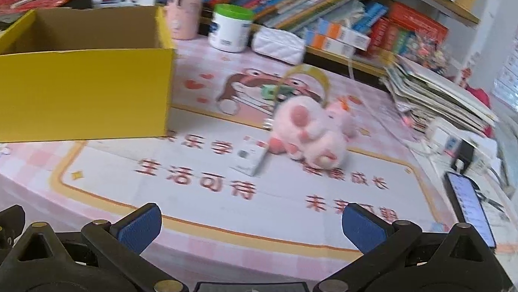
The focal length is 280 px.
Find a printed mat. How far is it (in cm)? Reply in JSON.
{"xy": [245, 186], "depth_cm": 31.2}
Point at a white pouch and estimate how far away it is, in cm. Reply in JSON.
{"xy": [279, 47], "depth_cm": 63.0}
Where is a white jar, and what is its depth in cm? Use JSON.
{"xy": [230, 28], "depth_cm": 59.4}
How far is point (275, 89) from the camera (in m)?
0.443
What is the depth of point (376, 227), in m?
0.098
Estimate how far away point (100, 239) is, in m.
0.075
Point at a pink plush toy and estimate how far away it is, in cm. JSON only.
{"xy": [309, 130], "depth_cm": 33.2}
